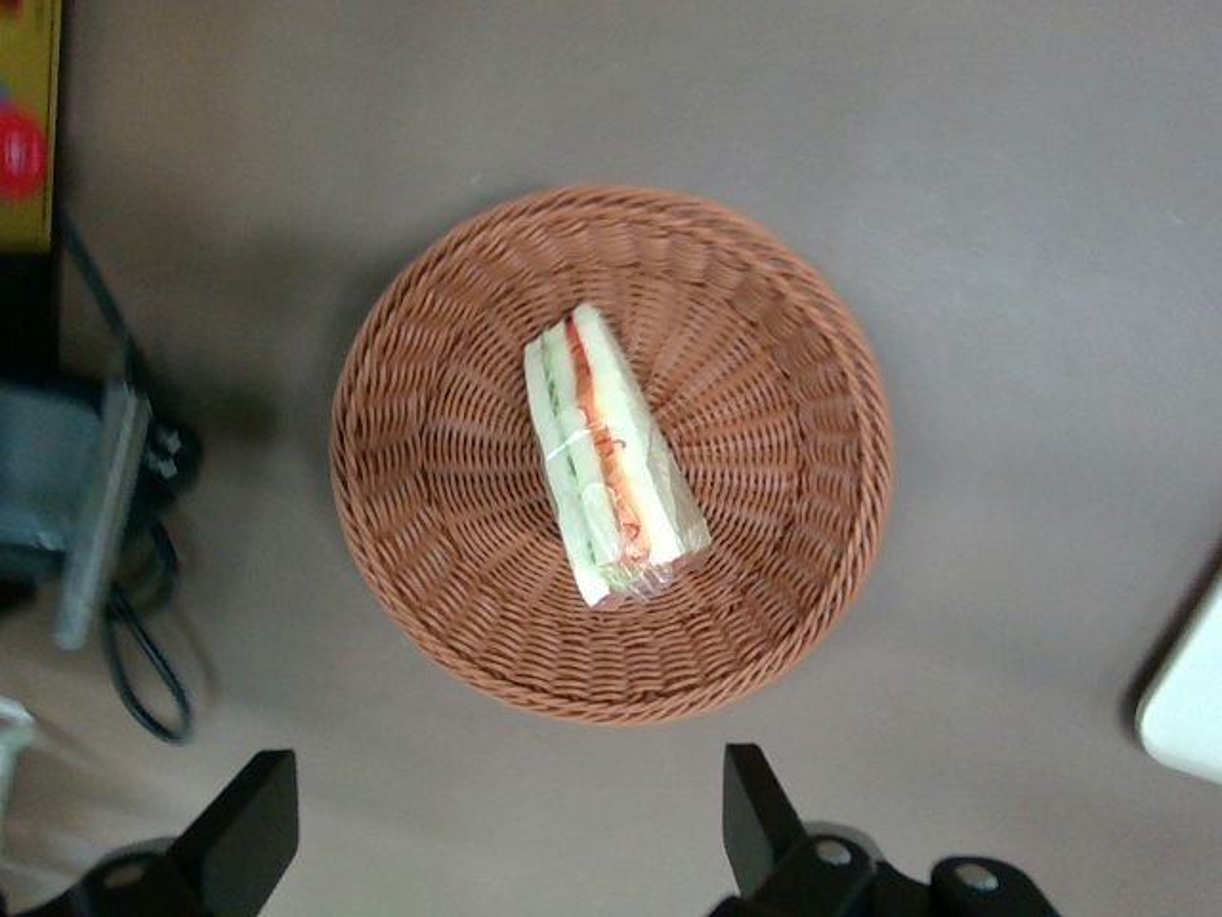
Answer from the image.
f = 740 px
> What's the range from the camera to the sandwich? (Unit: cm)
34.1
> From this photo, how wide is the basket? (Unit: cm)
28.9
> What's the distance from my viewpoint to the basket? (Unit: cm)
42.9
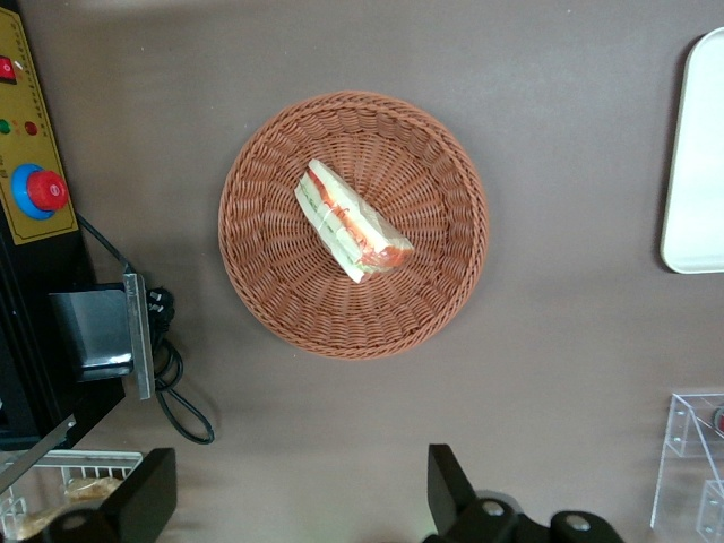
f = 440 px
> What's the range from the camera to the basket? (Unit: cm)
52.0
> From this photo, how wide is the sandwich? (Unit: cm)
6.0
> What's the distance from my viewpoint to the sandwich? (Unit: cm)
42.8
